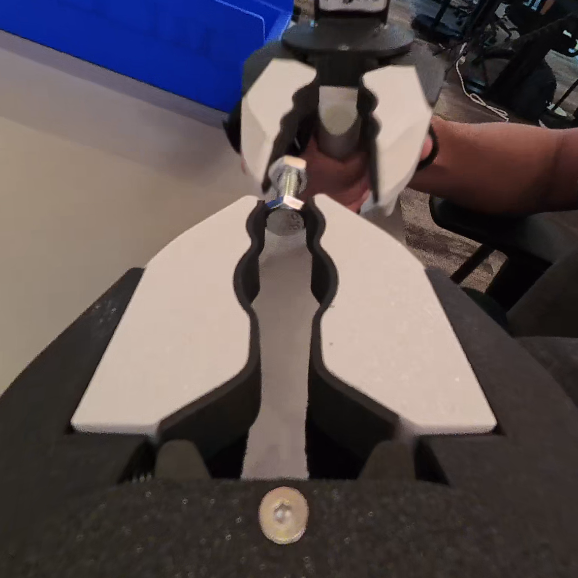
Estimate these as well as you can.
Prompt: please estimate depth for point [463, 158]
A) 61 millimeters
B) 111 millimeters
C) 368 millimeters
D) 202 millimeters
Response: C

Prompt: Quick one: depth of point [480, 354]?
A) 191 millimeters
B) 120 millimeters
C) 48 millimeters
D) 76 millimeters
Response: D

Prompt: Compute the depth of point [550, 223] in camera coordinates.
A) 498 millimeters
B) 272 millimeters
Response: A

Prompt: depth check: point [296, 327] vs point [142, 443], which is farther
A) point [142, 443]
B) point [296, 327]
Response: B

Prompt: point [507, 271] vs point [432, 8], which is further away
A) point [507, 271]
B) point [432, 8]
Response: B

